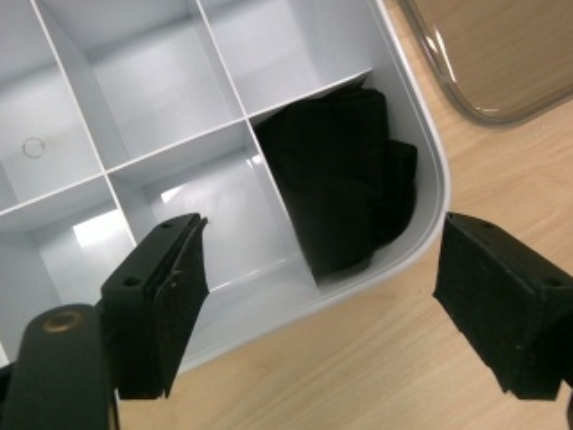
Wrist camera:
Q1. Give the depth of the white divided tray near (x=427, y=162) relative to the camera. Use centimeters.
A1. Roughly 16 centimeters

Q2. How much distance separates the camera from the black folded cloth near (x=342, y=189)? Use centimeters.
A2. Roughly 16 centimeters

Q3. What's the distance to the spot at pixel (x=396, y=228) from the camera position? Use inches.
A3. Roughly 7 inches

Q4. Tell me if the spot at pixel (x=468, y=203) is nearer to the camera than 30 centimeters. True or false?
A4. True

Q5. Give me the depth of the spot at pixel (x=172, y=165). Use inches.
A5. Roughly 8 inches

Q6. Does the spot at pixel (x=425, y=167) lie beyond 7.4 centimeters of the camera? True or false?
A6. True

